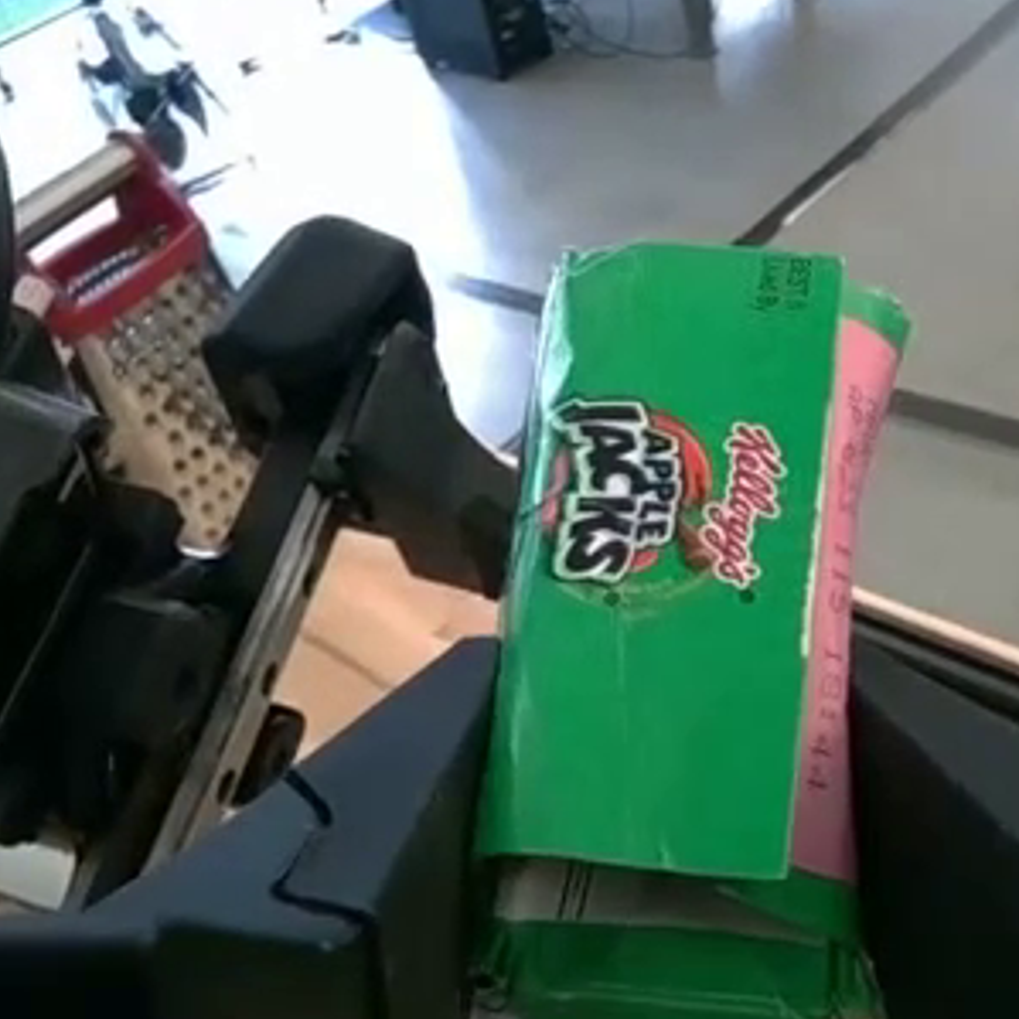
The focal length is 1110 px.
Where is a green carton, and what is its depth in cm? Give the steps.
Pixel: (669, 955)
Edges: (506, 653), (846, 669)
Size in the image = √((846 - 506)² + (669 - 653)²) = 340 px
Actual size ≈ 2.6 cm
Distance from the camera = focal length × actual size / size in the image = 1110 × 2.6 / 340 = 8.5 cm
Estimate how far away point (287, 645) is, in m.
0.207
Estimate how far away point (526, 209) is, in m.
2.858
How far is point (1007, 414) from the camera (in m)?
1.913
